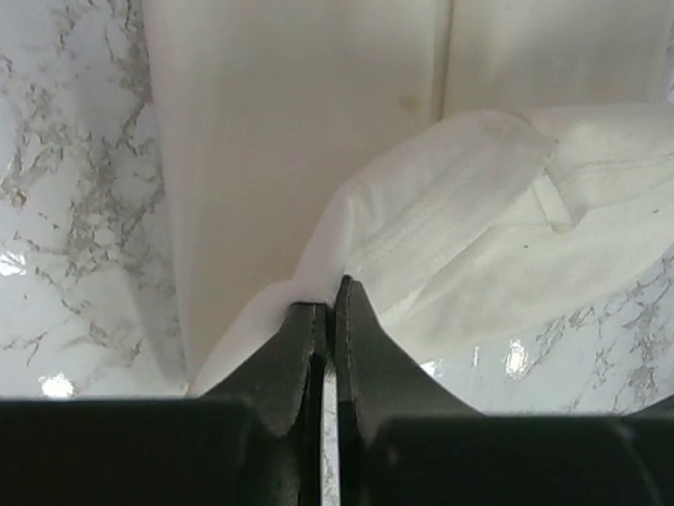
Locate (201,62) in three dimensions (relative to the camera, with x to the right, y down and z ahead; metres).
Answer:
(-0.047, -0.066, 0.200)

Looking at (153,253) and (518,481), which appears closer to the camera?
(518,481)

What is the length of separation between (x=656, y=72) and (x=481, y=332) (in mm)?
163

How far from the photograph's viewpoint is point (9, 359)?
0.230 metres

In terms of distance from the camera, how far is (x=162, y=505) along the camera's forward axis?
32 mm

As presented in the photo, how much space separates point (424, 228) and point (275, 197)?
0.096 meters

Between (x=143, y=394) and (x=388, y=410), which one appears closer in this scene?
(x=388, y=410)

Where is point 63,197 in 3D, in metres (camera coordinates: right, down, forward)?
(-0.096, -0.020, 0.205)

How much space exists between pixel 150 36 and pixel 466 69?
127mm

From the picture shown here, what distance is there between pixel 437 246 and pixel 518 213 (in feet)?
0.280

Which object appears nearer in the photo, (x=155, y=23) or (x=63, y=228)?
(x=155, y=23)

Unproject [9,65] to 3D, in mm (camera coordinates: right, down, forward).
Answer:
(-101, -58, 177)

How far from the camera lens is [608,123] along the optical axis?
22.1cm

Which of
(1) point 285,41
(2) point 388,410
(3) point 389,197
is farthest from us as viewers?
(1) point 285,41

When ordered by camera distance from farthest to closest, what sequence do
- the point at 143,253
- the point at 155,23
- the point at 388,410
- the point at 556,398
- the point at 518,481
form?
the point at 556,398 → the point at 143,253 → the point at 155,23 → the point at 388,410 → the point at 518,481

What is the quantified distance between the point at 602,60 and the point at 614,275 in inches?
4.00

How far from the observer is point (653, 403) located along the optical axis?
1.626ft

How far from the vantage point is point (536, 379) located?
0.396m

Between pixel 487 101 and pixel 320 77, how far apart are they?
79mm

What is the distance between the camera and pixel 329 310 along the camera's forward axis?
12.0 centimetres

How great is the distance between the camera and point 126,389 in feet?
0.856

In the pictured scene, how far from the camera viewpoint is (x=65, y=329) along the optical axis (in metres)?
0.233

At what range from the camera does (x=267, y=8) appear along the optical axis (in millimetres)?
199
